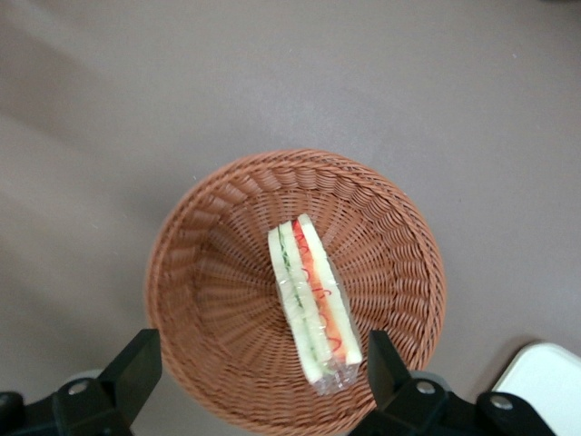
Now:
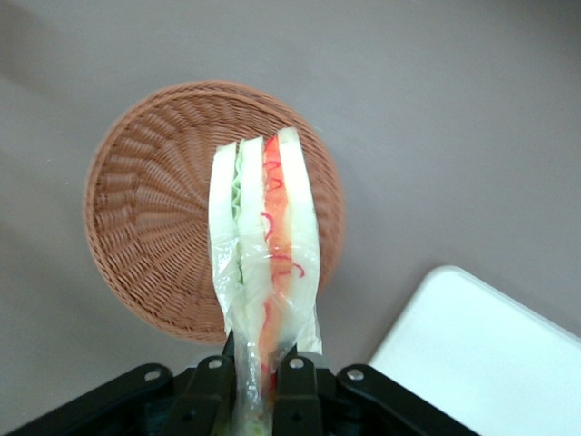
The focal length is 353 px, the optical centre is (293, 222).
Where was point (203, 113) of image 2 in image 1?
[282, 181]
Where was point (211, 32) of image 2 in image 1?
[286, 86]
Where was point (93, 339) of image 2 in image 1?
[144, 424]
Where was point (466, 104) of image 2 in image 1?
[566, 167]
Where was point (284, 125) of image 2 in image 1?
[381, 199]
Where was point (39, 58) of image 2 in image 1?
[88, 114]
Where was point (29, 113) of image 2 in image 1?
[74, 175]
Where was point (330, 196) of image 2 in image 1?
[431, 277]
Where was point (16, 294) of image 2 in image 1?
[55, 376]
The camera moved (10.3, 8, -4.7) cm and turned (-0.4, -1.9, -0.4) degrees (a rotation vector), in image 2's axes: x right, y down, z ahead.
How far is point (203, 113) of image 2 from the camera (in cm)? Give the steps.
Same point in image 1: (282, 181)
Lens distortion: small
Without the rotation = (282, 181) rotated by (0.4, 1.9, 0.4) degrees = (294, 178)
Parallax in x = 294 - 203 = 91 px
Pixels from centre = 294 - 293 = 1 px
Depth = (focal length * move right - pixels from centre * move ahead) / parallax = (353 * 10.3 - 1 * (-4.7)) / 91 = (3635.9 - (-4.7)) / 91 = 3640.6 / 91 = 40.0 cm
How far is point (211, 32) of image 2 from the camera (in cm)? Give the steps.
Same point in image 1: (286, 86)
Lens distortion: small
Without the rotation = (286, 86) rotated by (0.4, 1.9, 0.4) degrees = (299, 83)
Parallax in x = 299 - 211 = 88 px
Pixels from centre = 299 - 293 = 6 px
Depth = (focal length * move right - pixels from centre * move ahead) / parallax = (353 * 10.3 - 6 * (-4.7)) / 88 = (3635.9 - (-28.2)) / 88 = 3664.1 / 88 = 41.6 cm
